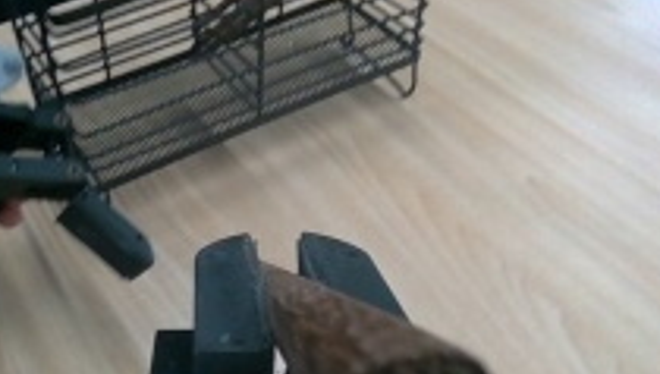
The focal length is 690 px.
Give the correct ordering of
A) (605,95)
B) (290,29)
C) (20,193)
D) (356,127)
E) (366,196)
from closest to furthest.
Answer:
(20,193), (366,196), (356,127), (605,95), (290,29)

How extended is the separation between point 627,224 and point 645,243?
13 millimetres

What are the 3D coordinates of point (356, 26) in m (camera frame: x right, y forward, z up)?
(0.015, 0.477, 0.106)

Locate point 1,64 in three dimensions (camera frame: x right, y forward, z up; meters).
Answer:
(-0.098, 0.195, 0.037)

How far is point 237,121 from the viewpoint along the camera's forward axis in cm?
40.2

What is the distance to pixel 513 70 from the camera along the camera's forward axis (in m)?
0.456

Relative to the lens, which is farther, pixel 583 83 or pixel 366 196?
pixel 583 83

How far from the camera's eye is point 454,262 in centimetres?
33.7

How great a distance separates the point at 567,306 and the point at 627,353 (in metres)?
0.030

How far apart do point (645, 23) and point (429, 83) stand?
6.39 inches

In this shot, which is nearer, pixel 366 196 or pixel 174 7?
pixel 366 196

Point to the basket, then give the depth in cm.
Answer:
(227, 20), 39.2 cm

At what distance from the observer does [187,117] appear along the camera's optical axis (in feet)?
1.320

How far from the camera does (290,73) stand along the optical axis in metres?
0.439

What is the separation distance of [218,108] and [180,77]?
42 mm

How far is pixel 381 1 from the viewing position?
1.615 ft

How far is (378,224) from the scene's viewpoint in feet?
1.158

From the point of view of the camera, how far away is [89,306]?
30.3 cm
